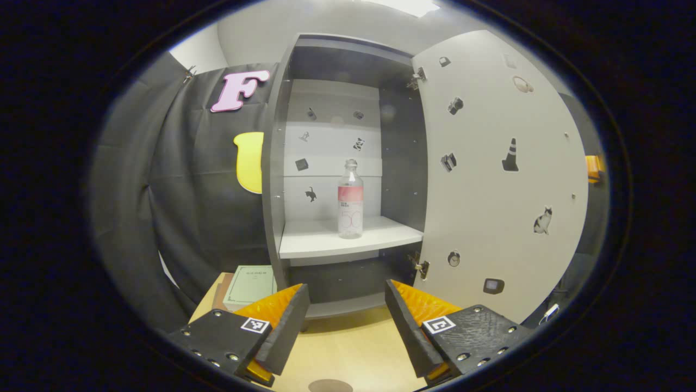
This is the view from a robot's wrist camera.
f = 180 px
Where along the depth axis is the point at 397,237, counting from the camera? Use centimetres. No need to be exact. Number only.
41
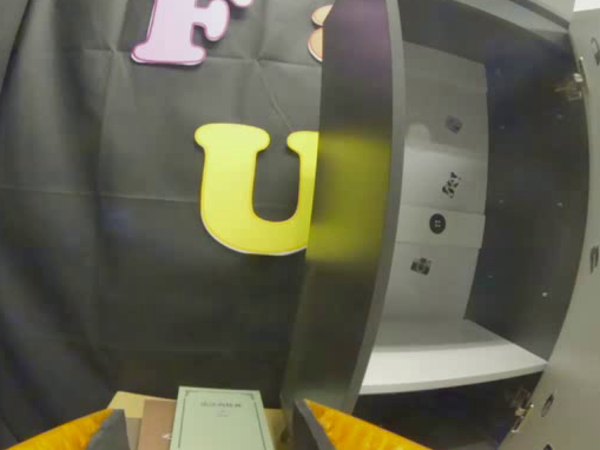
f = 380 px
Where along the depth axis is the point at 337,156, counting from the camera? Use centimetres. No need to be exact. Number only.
59
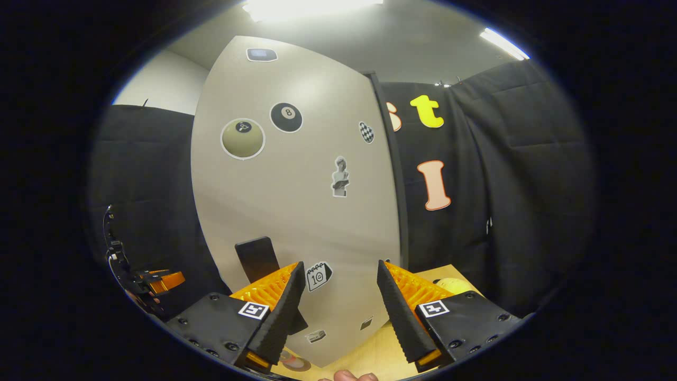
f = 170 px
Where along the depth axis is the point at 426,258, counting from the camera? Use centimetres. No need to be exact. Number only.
83
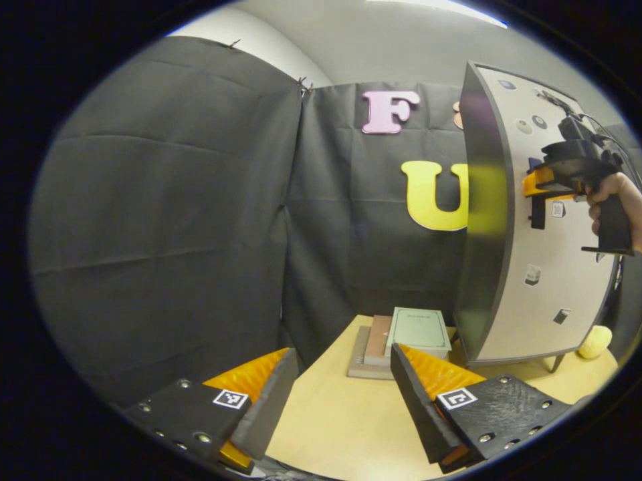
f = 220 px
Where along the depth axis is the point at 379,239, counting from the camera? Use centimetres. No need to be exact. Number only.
79
